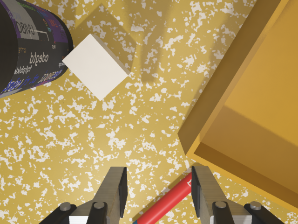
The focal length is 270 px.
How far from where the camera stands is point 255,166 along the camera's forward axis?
25.0 centimetres

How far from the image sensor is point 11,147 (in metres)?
0.248

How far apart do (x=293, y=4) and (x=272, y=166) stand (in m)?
0.144

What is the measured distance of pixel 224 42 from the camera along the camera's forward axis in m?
0.228

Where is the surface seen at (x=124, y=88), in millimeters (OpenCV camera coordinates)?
(-22, -21, 236)

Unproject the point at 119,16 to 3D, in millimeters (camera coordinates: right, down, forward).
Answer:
(-25, -79, 222)

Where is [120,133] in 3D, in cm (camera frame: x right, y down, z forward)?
(-2.6, 2.0, 24.5)

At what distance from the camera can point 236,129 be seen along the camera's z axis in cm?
24.2

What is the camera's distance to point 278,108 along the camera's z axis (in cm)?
23.8

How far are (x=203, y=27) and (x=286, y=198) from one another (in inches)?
6.20

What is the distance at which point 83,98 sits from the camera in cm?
23.8

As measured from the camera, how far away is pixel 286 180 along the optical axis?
254 mm

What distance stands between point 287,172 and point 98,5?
0.229m

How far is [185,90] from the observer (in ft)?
0.777

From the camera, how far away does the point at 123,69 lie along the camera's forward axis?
8.01 inches

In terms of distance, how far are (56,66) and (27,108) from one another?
0.068m
